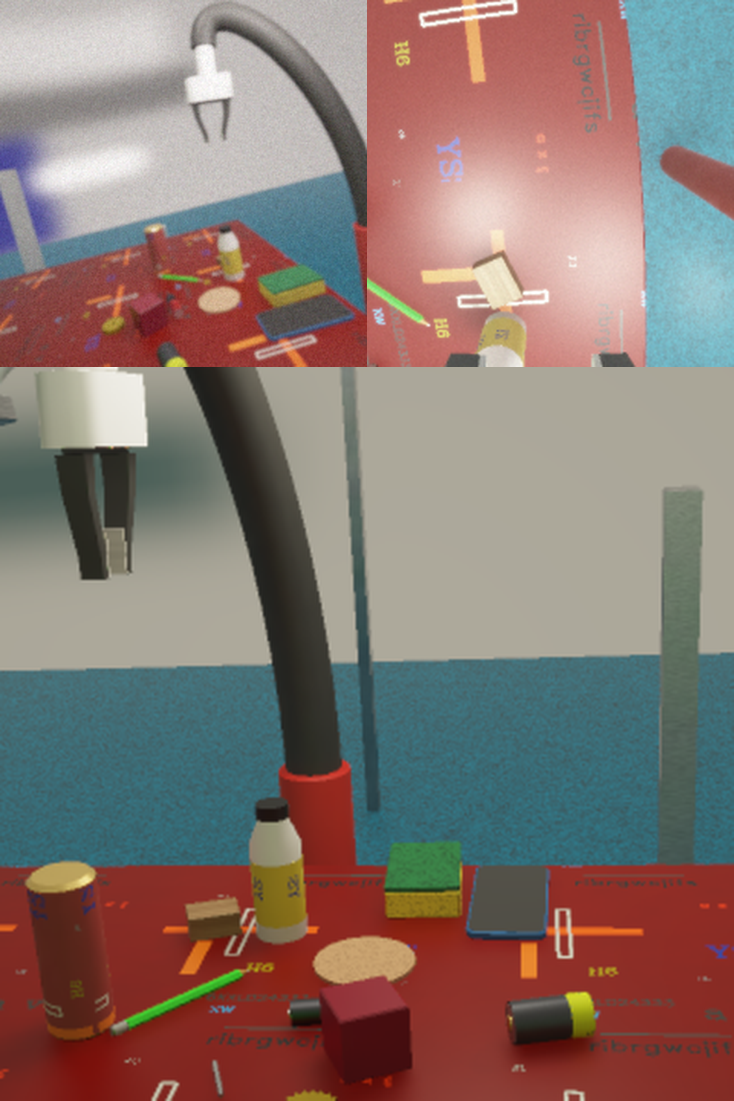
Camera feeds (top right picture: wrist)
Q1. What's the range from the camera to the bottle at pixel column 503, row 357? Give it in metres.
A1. 0.402

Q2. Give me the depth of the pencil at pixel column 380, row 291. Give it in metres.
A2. 0.479

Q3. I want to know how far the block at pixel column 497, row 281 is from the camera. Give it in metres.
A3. 0.461

